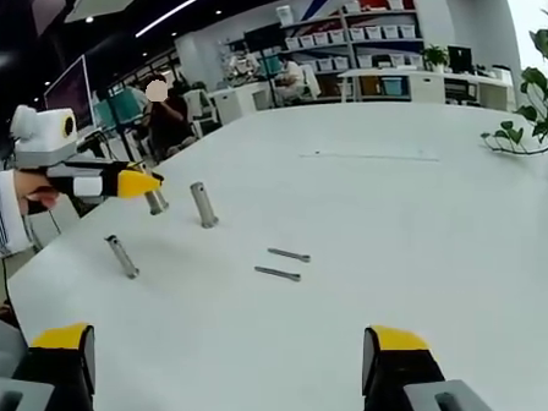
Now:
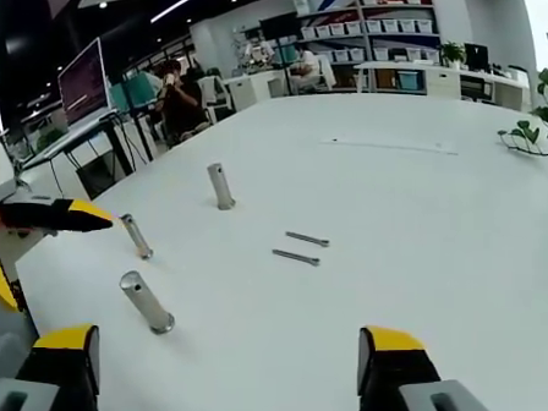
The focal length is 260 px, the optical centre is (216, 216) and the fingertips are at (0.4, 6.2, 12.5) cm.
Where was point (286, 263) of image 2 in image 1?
[268, 279]
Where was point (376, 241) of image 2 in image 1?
[357, 253]
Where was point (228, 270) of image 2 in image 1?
[211, 288]
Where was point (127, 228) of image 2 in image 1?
[113, 248]
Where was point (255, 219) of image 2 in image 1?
[238, 236]
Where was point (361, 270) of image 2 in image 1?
[343, 283]
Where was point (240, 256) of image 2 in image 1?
[223, 273]
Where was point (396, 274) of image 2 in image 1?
[379, 285]
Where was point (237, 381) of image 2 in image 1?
[224, 392]
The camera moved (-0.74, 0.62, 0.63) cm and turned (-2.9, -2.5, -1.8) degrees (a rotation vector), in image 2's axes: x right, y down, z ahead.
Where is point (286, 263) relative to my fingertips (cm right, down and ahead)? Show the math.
Same point in image 1: (268, 279)
Lens distortion: small
Corrected for the turn = (268, 279) rotated by (2.9, 2.5, 1.8) degrees = (277, 268)
Disparity in x = 277 - 286 = -9 px, too small to triangulate
Depth by eye: about 24.9 cm
Right of the camera: about 6.9 cm
Down from the camera: about 4.7 cm
Offset = (right, down, depth) - fingertips = (6.9, 4.7, 24.9) - (0.4, 6.2, 12.5) = (6.5, -1.5, 12.4) cm
If I closed now, would that point be between the fingertips? no
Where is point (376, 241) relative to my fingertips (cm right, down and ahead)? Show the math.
Same point in image 1: (357, 253)
Lens distortion: too large to triangulate
Depth by eye: about 23.0 cm
Right of the camera: about 16.4 cm
Down from the camera: about 2.6 cm
Offset = (right, down, depth) - fingertips = (16.4, 2.6, 23.0) - (0.4, 6.2, 12.5) = (16.0, -3.6, 10.5) cm
If I closed now, would that point be between the fingertips? no
